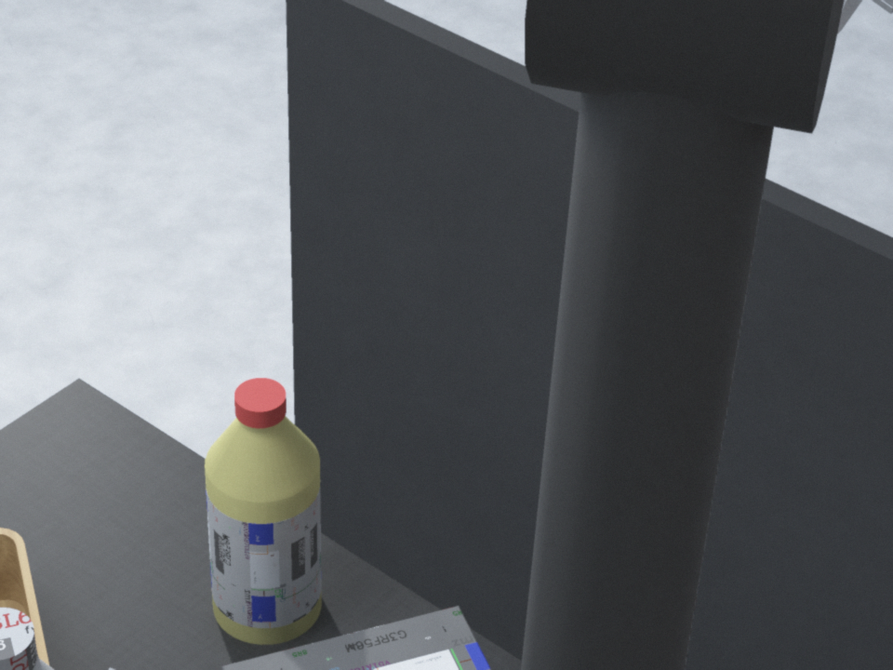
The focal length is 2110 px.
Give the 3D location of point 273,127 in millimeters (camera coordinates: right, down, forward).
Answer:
(-256, -308, 3120)

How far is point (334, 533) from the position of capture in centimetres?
181.3

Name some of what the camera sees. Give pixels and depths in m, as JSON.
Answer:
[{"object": "bottle", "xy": [264, 520], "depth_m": 1.237}]

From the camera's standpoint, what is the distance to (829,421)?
1.359 metres

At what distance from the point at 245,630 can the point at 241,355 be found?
1.433 metres

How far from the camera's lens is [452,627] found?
1209mm

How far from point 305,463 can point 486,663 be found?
0.526ft

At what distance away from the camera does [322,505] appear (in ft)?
5.919

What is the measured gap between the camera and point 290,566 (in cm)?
126.8

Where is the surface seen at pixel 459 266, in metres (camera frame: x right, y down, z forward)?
(0.010, -0.050, 1.527)

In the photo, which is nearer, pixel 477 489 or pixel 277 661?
pixel 277 661

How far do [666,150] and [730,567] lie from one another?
91.1 centimetres

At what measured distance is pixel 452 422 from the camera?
63.95 inches

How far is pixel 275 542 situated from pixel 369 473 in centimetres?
48.4

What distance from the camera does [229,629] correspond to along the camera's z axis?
1.308 meters

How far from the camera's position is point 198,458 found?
1433mm

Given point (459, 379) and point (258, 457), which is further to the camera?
point (459, 379)

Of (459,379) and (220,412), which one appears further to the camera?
(220,412)
